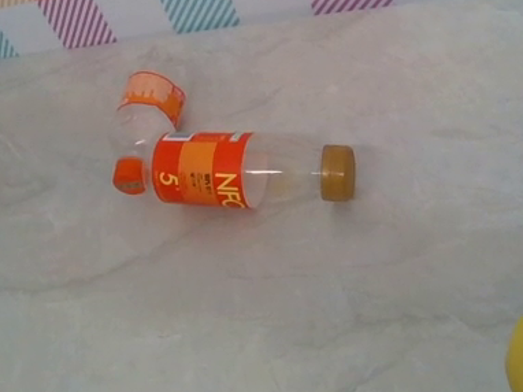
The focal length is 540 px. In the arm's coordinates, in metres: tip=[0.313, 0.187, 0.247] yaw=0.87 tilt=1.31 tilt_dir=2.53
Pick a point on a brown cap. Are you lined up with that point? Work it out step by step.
Brown cap: at (337, 158)
Going straight down, the gripper lands: below the picture
Gap right in the picture: about 0.012 m
Gap up in the picture: about 0.234 m
Picture right, in the arm's axes = (cos(yaw), sin(yaw)) = (cos(0.87), sin(0.87)) = (0.645, 0.764)
Picture up, in the arm's axes = (-sin(yaw), cos(yaw)) = (-0.764, 0.645)
Move = gap right * picture right + gap up * picture up = 0.012 * (0.645, 0.764) + 0.234 * (-0.764, 0.645) = (-0.171, 0.160) m
Goal = tip + move = (0.313, 0.187) + (-0.171, 0.160) = (0.142, 0.347) m
Distance to move = sqrt((-0.171)^2 + 0.160^2) = 0.234 m
Lined up (within 0.02 m)? 0.234 >= 0.02, so no
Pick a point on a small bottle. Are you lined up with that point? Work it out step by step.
Small bottle: at (222, 169)
Going straight down, the gripper lands: below the picture
Gap right in the picture: about -0.068 m
Gap up in the picture: about 0.231 m
Picture right, in the arm's axes = (cos(yaw), sin(yaw)) = (cos(0.87), sin(0.87)) = (0.645, 0.764)
Picture up, in the arm's axes = (-sin(yaw), cos(yaw)) = (-0.764, 0.645)
Move = gap right * picture right + gap up * picture up = -0.068 * (0.645, 0.764) + 0.231 * (-0.764, 0.645) = (-0.220, 0.097) m
Goal = tip + move = (0.313, 0.187) + (-0.220, 0.097) = (0.093, 0.284) m
Distance to move = sqrt((-0.220)^2 + 0.097^2) = 0.240 m
Lined up (within 0.02 m)? 0.240 >= 0.02, so no
